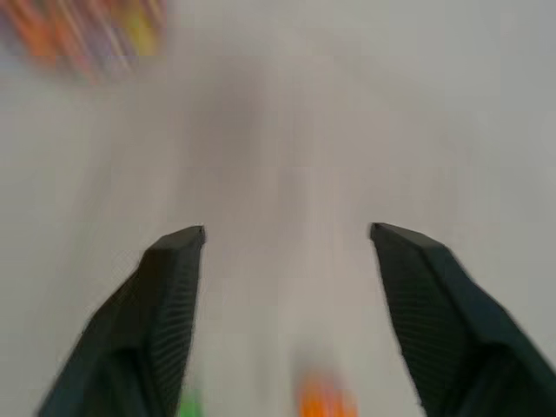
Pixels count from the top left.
pixel (x=188, y=341) vs pixel (x=287, y=357) farther: Pixel (x=287, y=357)
pixel (x=175, y=247) to pixel (x=422, y=268) dist: 54 mm
depth reading for pixel (x=422, y=268): 71 mm
additional distance pixel (x=201, y=248) beyond pixel (x=165, y=375): 29 mm
depth of pixel (x=175, y=247): 77 mm
camera depth of pixel (x=173, y=316): 69 mm
pixel (x=287, y=357) ↔ pixel (x=201, y=248) distance: 92 mm
